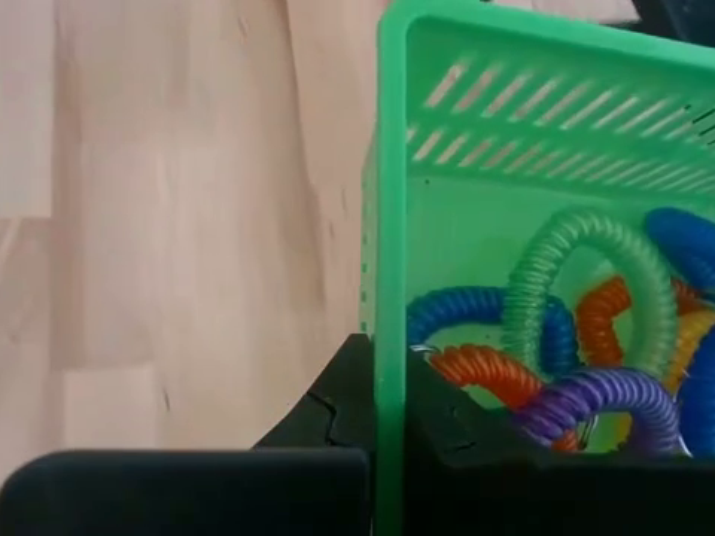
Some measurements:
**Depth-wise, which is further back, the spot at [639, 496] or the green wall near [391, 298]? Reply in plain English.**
Looks like the green wall near [391, 298].

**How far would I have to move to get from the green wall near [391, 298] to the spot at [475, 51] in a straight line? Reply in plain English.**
Estimated: 51 mm.

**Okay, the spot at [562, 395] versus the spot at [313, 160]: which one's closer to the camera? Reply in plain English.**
Going with the spot at [562, 395].

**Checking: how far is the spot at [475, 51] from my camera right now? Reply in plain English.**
Looks like 91 mm.

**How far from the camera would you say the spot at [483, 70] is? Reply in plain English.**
It's about 96 mm away.

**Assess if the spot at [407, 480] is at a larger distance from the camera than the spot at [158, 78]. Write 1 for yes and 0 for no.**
0

